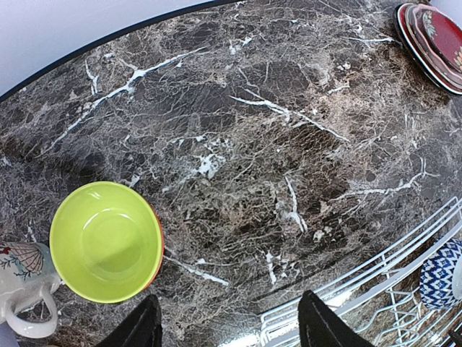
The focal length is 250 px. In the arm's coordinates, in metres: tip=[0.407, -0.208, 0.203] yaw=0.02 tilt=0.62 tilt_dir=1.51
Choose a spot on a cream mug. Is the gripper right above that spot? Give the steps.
Cream mug: pixel (29, 278)
Where the gripper would land: (220, 253)
Offset right in the image ≈ -0.208 m
Offset up in the image ≈ -0.034 m
Image right, in the arm's axes = (cos(yaw), sin(yaw)) = (cos(0.02), sin(0.02)) = (1.000, 0.020)
Image up, in the arm's axes = (-sin(yaw), cos(yaw)) = (-0.020, 1.000)
Move = offset right * image right + offset up * image up = -0.208 * (1.000, 0.020) + (-0.034) * (-0.020, 1.000) = (-0.207, -0.038) m
Target = tip + move = (0.407, -0.208) + (-0.207, -0.038) = (0.200, -0.246) m
Length of the move = sqrt((-0.207)^2 + (-0.038)^2) = 0.210 m
Lined up (within 0.02 m)? 0.210 >= 0.02, so no
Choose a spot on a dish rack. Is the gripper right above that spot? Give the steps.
Dish rack: pixel (382, 307)
Where the gripper would land: (220, 253)
Offset right in the image ≈ 0.228 m
Offset up in the image ≈ -0.101 m
Image right, in the arm's axes = (cos(yaw), sin(yaw)) = (cos(0.02), sin(0.02)) = (1.000, 0.020)
Image up, in the arm's axes = (-sin(yaw), cos(yaw)) = (-0.020, 1.000)
Move = offset right * image right + offset up * image up = 0.228 * (1.000, 0.020) + (-0.101) * (-0.020, 1.000) = (0.230, -0.096) m
Target = tip + move = (0.407, -0.208) + (0.230, -0.096) = (0.637, -0.304) m
Length of the move = sqrt(0.230^2 + (-0.096)^2) = 0.249 m
Lined up (within 0.02 m)? 0.249 >= 0.02, so no
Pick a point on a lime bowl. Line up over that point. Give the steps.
Lime bowl: pixel (106, 238)
Where the gripper would land: (220, 253)
Offset right in the image ≈ -0.122 m
Offset up in the image ≈ 0.017 m
Image right, in the arm's axes = (cos(yaw), sin(yaw)) = (cos(0.02), sin(0.02)) = (1.000, 0.020)
Image up, in the arm's axes = (-sin(yaw), cos(yaw)) = (-0.020, 1.000)
Move = offset right * image right + offset up * image up = -0.122 * (1.000, 0.020) + 0.017 * (-0.020, 1.000) = (-0.122, 0.015) m
Target = tip + move = (0.407, -0.208) + (-0.122, 0.015) = (0.285, -0.193) m
Length of the move = sqrt((-0.122)^2 + 0.015^2) = 0.123 m
Already lined up (within 0.02 m)? 0.123 >= 0.02, so no
